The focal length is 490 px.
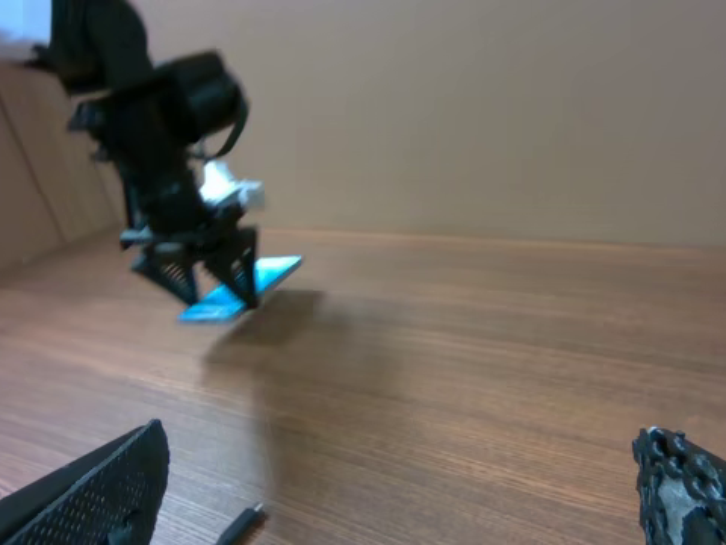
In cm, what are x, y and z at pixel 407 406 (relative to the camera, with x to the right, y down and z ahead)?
(3.5, 10.4, 38.0)

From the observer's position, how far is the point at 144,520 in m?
0.091

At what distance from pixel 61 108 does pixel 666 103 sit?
989mm

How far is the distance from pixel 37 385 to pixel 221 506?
0.295m

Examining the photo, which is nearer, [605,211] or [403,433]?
[403,433]

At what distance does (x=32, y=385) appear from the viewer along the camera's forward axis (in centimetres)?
51.1

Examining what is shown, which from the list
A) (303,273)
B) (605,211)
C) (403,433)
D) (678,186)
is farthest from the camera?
(303,273)

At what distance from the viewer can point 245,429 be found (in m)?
0.393

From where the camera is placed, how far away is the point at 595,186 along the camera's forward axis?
549 millimetres

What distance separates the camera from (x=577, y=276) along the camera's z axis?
0.513 meters

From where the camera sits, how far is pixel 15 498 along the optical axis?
68mm

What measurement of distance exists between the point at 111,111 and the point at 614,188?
50.2cm

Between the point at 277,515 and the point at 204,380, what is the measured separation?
18.4cm

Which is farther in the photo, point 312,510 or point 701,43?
point 701,43

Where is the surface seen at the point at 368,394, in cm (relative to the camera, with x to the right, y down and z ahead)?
(0.5, 9.9, 40.2)

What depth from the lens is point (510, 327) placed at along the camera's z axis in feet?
1.478

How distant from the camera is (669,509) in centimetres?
8.0

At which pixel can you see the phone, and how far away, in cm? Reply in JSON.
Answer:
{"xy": [276, 271], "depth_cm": 55.4}
